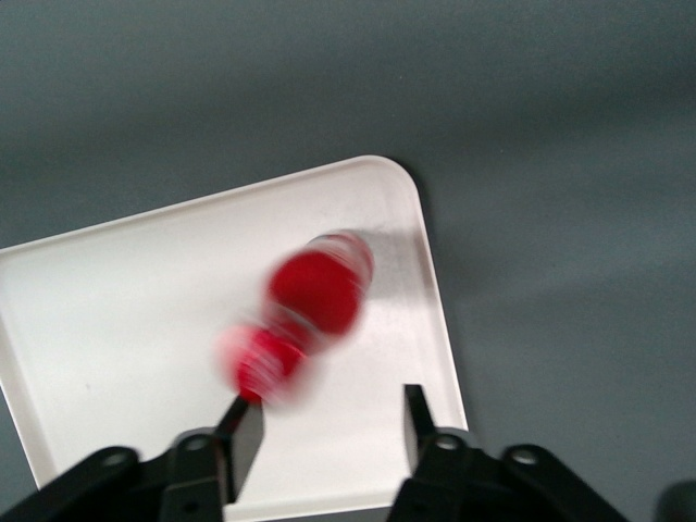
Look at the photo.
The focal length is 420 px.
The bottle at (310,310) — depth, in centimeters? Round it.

17

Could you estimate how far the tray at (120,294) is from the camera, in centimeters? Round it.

33

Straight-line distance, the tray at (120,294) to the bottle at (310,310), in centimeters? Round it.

24

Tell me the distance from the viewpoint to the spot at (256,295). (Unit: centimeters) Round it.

32

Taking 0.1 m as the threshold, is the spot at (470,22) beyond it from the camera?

yep

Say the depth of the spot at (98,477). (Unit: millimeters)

93

